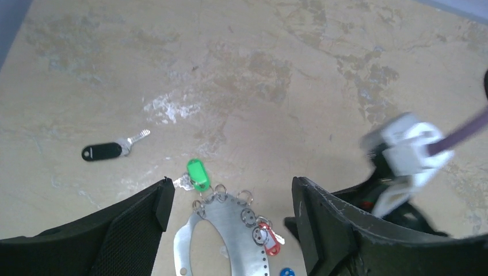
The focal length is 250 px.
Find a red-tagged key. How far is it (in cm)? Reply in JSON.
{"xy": [271, 244], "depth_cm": 34.6}
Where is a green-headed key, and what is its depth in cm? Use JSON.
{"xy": [198, 177], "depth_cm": 33.6}
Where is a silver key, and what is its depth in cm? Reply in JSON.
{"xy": [126, 143], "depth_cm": 33.5}
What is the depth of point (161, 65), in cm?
37.0
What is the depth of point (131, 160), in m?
0.333
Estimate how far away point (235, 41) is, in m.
0.403
